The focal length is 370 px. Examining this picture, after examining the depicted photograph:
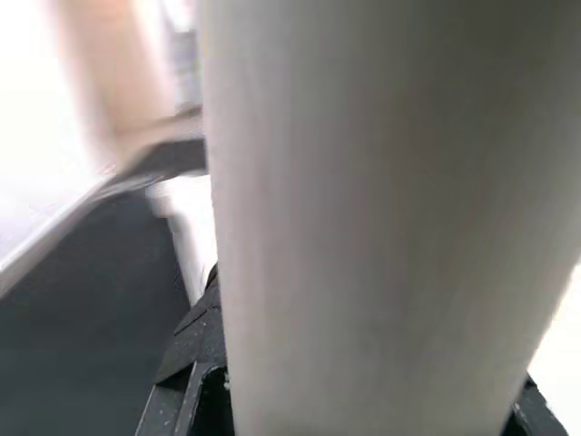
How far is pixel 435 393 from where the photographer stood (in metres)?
0.057

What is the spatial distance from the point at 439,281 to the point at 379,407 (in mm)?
25

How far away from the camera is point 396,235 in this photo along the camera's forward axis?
0.155ft

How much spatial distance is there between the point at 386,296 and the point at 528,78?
3.1 centimetres

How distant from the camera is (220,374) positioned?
0.218 feet

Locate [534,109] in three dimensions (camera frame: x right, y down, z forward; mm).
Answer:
(28, -12, 41)

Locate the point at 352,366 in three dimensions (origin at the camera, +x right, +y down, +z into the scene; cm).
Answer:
(0.9, 2.4, 5.6)

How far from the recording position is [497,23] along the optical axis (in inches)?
1.52

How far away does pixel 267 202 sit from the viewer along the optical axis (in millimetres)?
50

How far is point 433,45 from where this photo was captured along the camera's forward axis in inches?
1.55

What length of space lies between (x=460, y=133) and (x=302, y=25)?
0.022 meters

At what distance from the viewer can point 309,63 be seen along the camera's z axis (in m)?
0.042

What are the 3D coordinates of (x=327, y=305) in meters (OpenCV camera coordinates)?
(0.005, 0.013, 0.053)

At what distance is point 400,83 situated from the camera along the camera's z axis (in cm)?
4.1

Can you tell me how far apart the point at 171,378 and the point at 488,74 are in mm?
68

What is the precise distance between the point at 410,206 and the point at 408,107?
0.47 inches

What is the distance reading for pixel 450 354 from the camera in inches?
2.15
